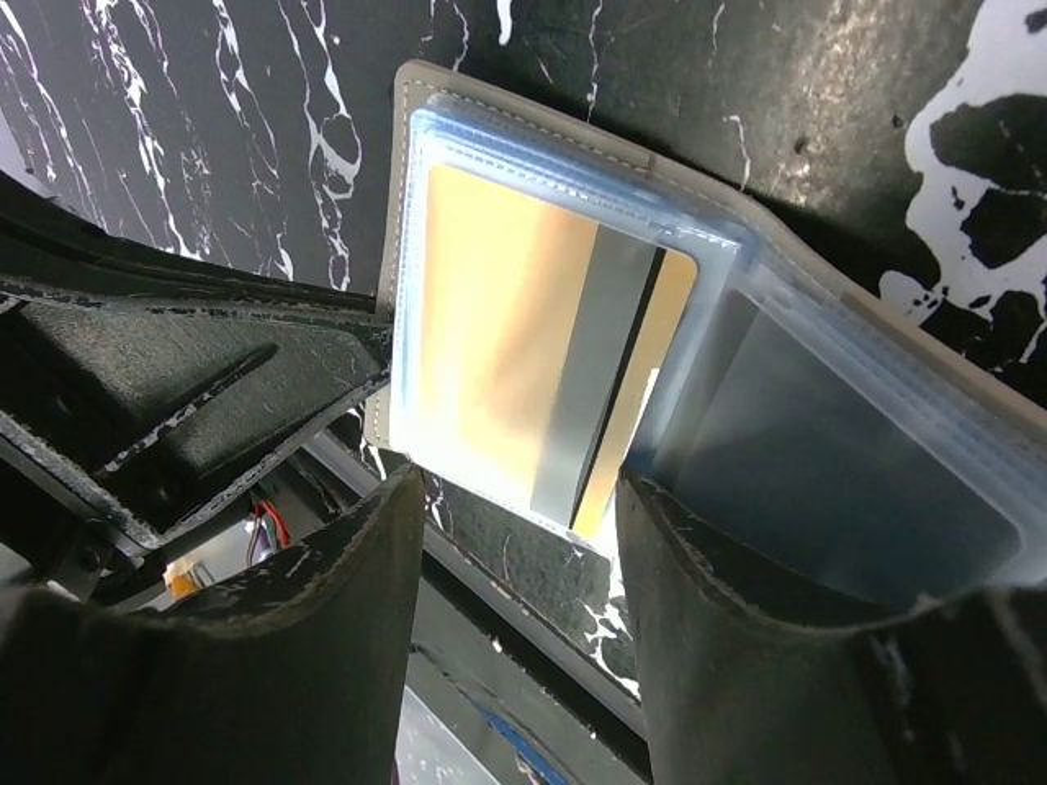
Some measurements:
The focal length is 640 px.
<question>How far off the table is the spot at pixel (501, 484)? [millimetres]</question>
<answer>It's 18 mm up.</answer>
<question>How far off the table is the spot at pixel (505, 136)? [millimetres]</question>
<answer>Its height is 16 mm.</answer>
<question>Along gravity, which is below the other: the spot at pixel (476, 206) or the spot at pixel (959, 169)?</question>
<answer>The spot at pixel (959, 169) is lower.</answer>
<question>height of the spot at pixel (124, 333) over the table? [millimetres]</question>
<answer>Its height is 72 mm.</answer>
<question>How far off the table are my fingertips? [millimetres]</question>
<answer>The tips are 24 mm up.</answer>
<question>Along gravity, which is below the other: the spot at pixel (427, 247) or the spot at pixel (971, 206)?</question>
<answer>The spot at pixel (971, 206) is lower.</answer>
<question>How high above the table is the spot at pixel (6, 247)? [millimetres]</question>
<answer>Its height is 83 mm.</answer>
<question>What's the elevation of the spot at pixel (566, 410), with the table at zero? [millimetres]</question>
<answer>It's 16 mm up.</answer>
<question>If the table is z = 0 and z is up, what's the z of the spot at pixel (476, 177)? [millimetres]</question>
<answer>It's 21 mm up.</answer>
